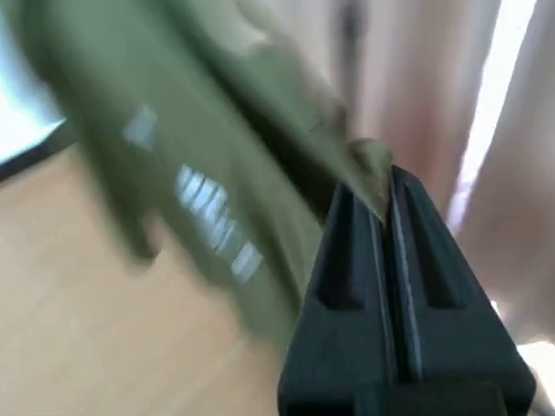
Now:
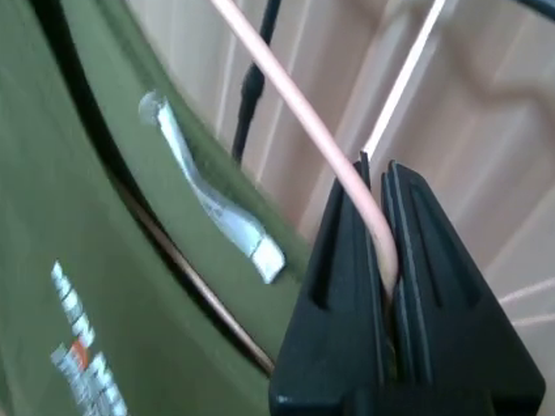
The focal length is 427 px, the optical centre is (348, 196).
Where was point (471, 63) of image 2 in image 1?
out of view
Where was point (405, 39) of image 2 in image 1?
out of view
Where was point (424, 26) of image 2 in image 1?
out of view
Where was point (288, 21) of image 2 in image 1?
out of view
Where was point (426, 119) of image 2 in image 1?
out of view
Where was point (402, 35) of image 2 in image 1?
out of view
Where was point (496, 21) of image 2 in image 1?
out of view
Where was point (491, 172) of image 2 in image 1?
out of view
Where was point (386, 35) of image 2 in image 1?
out of view
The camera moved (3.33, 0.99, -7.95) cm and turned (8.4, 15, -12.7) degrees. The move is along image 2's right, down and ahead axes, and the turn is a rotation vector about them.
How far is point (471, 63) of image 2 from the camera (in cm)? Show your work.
In image 1: out of view, so can't triangulate
Estimated depth ~ 60.6 cm
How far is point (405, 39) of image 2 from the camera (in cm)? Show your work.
In image 1: out of view, so can't triangulate
Estimated depth ~ 64.7 cm
